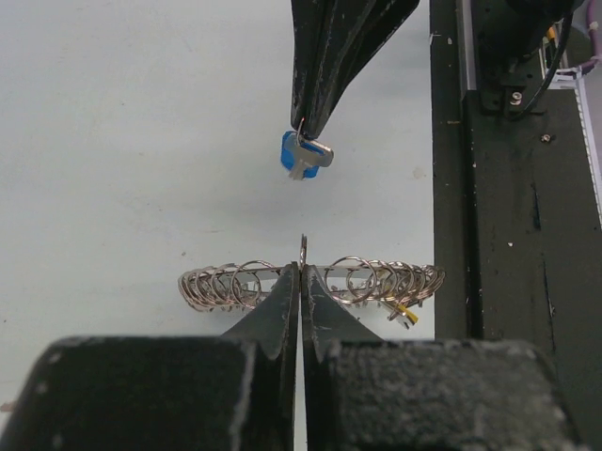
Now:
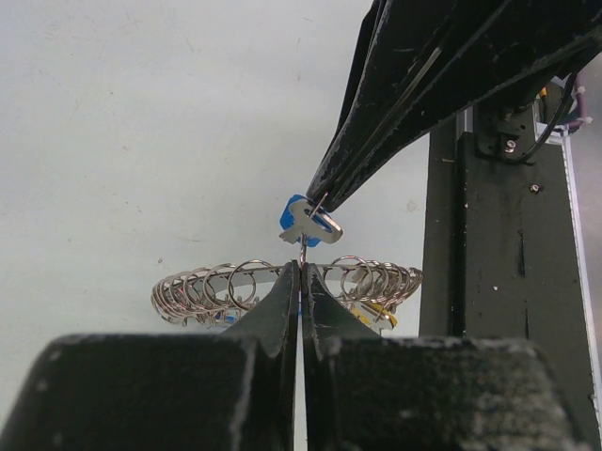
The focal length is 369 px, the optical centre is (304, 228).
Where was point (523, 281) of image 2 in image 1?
[539, 234]
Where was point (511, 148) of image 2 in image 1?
[517, 101]
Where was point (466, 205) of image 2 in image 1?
[474, 165]
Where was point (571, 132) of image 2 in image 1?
[585, 72]
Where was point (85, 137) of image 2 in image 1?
[104, 148]
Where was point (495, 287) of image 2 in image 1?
[510, 244]
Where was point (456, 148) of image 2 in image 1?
[461, 109]
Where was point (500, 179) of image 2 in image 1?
[509, 134]
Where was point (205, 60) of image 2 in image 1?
[204, 58]
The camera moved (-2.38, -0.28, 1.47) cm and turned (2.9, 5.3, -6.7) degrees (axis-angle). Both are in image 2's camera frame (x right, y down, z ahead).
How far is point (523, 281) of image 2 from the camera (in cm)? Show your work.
In image 1: (539, 234)
Lens distortion: small
With the camera's turn undone = (539, 234) rotated by (-2.9, -5.3, 6.7) degrees = (491, 276)
Disparity in x = 491 - 523 = -32 px
Pixels from centre = 491 - 304 = 187 px
Depth = (focal length * move right - pixels from centre * move ahead) / disparity = (369 * (-2.38) - 187 * 1.47) / (-32) = (-878.22 - 274.89) / (-32) = -1153.11 / (-32) = 36.0 cm
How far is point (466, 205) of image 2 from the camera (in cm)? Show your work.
In image 1: (474, 165)
Lens distortion: small
With the camera's turn undone = (474, 165) rotated by (-2.9, -5.3, 6.7) degrees = (438, 203)
Disparity in x = 438 - 466 = -28 px
Pixels from centre = 438 - 304 = 134 px
Depth = (focal length * move right - pixels from centre * move ahead) / disparity = (369 * (-2.38) - 134 * 1.47) / (-28) = (-878.22 - 196.98) / (-28) = -1075.2 / (-28) = 38.4 cm
